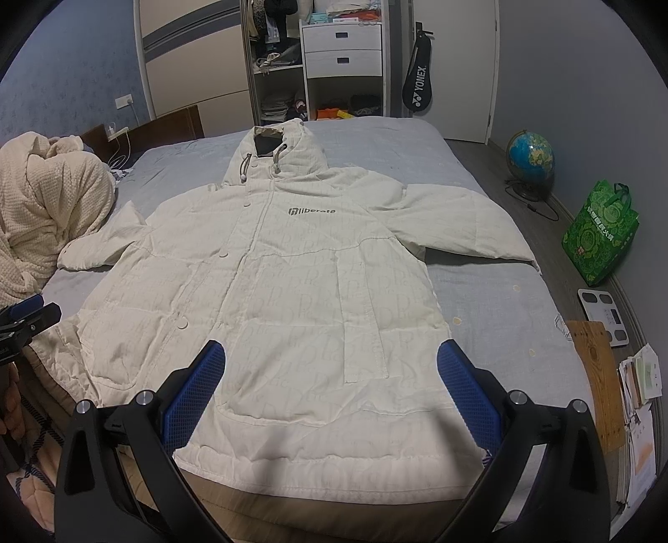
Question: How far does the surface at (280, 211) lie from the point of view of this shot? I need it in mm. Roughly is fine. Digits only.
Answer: 374

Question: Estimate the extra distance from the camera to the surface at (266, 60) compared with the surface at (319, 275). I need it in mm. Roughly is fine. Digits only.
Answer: 955

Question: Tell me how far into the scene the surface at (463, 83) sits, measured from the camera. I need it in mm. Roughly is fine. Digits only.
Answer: 1490

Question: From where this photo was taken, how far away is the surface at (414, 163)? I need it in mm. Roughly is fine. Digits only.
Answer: 537

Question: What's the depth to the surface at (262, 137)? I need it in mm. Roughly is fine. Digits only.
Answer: 540

